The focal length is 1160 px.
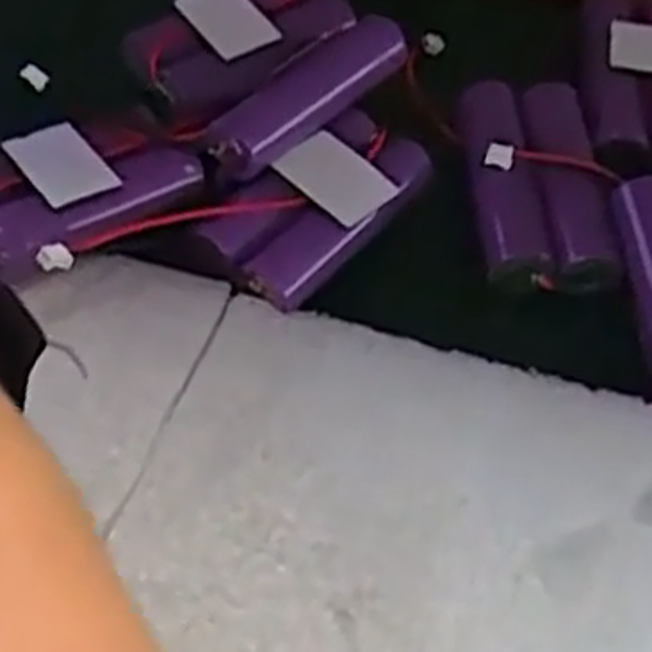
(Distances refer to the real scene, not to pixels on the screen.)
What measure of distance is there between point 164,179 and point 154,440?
77mm

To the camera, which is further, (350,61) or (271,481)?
(350,61)

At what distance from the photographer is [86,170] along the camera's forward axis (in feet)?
0.993

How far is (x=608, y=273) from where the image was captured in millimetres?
318

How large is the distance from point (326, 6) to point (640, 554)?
0.191m

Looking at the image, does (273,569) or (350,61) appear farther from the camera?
(350,61)

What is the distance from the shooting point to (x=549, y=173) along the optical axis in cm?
32.5

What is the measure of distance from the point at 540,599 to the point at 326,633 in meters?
0.048

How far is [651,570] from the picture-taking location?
0.268 m

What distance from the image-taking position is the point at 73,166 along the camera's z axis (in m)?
0.303

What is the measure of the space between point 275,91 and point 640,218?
0.107 metres

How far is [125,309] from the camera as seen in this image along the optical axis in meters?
0.298

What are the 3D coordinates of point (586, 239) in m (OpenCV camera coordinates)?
(0.070, -0.023, 0.318)

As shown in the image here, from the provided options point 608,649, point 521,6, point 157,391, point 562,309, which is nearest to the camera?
point 608,649

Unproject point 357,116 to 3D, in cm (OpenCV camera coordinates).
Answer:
(0.9, -6.0, 33.2)

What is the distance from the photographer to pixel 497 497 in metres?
0.272

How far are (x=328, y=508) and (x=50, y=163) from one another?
0.386 ft

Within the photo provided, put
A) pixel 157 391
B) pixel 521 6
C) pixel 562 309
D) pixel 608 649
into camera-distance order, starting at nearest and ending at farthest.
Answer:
pixel 608 649, pixel 157 391, pixel 562 309, pixel 521 6

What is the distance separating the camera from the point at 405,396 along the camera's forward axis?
29.2 cm

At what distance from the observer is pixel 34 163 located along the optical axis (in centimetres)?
30.4

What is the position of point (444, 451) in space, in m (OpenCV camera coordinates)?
(0.028, 0.030, 0.282)

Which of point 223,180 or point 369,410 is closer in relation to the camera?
point 369,410

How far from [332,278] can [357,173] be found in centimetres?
3.0
